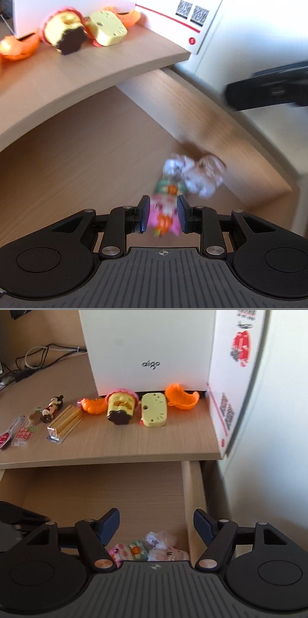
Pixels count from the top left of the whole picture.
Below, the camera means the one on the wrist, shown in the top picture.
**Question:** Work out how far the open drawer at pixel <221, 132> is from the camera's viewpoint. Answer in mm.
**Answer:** around 247 mm

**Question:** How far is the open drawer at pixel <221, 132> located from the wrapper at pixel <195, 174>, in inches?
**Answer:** around 2.9 in

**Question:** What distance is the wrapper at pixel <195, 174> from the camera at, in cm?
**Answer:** around 24.7 cm

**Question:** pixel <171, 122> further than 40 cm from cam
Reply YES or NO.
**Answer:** NO

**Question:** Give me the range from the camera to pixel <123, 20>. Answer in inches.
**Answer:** around 8.3 in

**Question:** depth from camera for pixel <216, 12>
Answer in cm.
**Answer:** around 16.7 cm

